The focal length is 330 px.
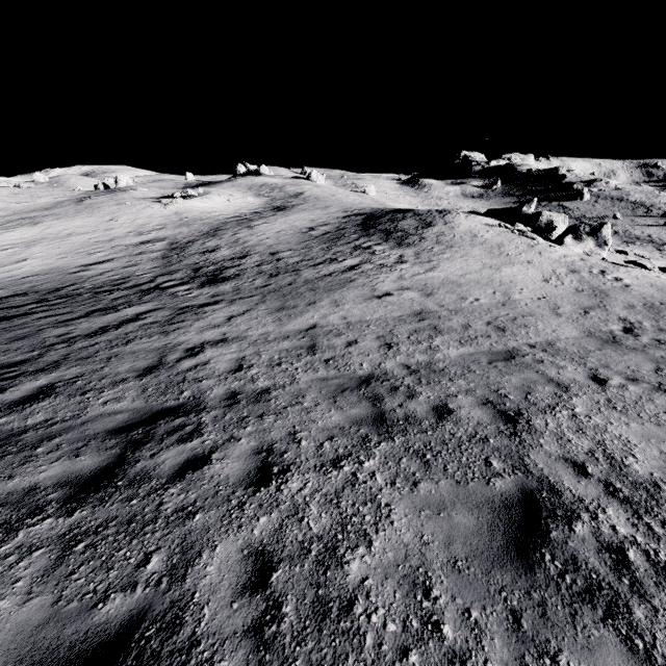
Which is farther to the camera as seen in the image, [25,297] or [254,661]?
[25,297]

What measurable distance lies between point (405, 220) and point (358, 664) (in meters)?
30.6

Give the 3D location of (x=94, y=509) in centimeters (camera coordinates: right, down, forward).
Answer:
(-274, 202, 382)

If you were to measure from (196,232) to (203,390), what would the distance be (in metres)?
27.4

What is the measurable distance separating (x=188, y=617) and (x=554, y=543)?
133 inches

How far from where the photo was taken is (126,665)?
2.33m

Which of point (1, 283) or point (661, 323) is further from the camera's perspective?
point (1, 283)

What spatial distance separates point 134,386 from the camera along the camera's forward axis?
728cm

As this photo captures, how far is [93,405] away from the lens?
21.5ft

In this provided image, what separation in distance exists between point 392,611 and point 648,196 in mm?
107983

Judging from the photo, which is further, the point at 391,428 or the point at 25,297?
the point at 25,297

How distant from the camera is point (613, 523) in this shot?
3518mm

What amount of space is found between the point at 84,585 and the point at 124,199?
45.7m

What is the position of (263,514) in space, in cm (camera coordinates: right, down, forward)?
(-76, 200, 368)

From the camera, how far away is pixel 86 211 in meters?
34.5

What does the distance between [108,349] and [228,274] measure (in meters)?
10.3

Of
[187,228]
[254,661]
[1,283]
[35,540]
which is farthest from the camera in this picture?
[187,228]

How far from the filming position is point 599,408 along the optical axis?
238 inches

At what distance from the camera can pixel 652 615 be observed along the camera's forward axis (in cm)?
265

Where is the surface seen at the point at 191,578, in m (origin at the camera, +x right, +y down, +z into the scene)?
(-1.25, 2.17, 2.96)

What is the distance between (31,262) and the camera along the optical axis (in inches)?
899

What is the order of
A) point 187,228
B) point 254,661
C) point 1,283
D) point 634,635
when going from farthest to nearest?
point 187,228, point 1,283, point 634,635, point 254,661

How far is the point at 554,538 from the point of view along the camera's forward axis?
10.9 ft
